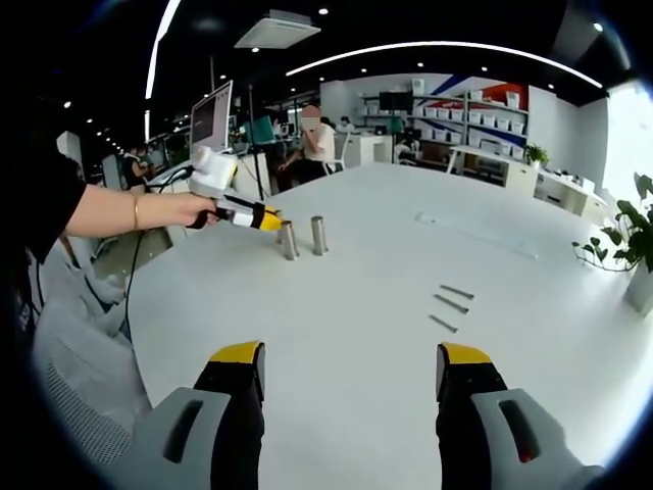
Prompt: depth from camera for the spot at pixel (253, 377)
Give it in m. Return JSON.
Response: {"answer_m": 0.071}

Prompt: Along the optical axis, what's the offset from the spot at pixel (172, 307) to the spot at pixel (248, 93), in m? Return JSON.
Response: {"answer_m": 1.160}

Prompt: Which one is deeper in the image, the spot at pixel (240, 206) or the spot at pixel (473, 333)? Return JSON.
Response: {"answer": "spot at pixel (240, 206)"}

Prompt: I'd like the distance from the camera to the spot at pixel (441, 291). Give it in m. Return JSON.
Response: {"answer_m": 0.273}

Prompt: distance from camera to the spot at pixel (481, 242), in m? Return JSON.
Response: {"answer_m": 0.372}

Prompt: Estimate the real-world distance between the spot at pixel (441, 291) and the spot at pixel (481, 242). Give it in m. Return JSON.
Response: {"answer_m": 0.190}

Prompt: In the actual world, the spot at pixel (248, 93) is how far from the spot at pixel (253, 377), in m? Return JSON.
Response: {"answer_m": 2.111}

